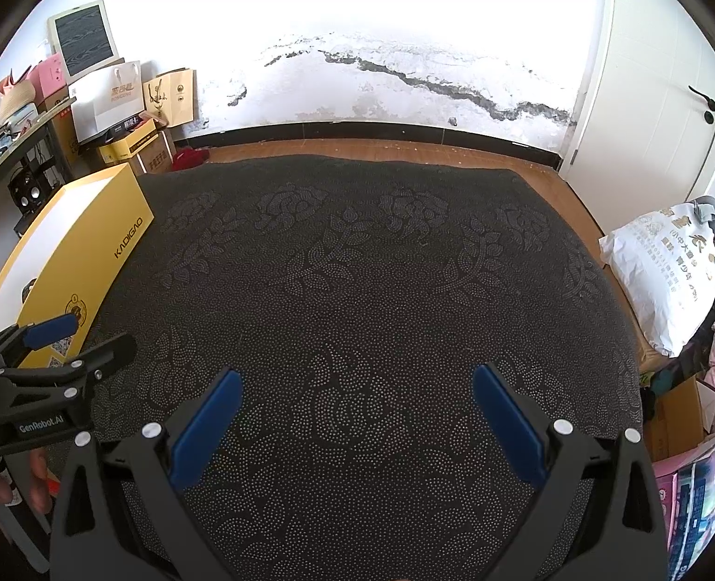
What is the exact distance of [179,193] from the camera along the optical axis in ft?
1.293

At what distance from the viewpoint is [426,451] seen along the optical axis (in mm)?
186

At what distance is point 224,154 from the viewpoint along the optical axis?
1.406 meters

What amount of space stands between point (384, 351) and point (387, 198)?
21.7cm

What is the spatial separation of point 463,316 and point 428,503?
17.1 cm

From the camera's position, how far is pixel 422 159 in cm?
131.7

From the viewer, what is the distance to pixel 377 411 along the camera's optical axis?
0.207 meters

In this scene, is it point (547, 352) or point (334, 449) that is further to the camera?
point (547, 352)

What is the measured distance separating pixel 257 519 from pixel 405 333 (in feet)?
0.659

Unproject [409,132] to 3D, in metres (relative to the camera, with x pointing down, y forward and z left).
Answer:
(-0.874, 1.396, -0.289)

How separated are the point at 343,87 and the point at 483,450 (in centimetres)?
158.2

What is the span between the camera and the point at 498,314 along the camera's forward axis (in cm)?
25.9

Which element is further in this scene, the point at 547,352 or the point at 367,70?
the point at 367,70

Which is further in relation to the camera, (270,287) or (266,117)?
(266,117)

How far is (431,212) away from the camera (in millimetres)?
351

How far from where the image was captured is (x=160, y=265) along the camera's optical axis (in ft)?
0.978

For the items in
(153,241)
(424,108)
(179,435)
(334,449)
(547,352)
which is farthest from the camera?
(424,108)

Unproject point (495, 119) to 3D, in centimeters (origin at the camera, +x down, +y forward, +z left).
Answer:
(-96.1, 125.8, -77.8)

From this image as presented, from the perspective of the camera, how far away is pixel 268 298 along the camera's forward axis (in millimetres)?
270

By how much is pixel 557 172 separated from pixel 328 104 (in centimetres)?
144.8

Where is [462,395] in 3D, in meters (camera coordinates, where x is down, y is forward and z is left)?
(0.087, 0.212, -0.086)

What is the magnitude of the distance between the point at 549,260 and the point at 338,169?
0.332 m

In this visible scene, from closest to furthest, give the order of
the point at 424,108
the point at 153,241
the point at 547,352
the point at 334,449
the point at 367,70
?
the point at 334,449, the point at 547,352, the point at 153,241, the point at 367,70, the point at 424,108
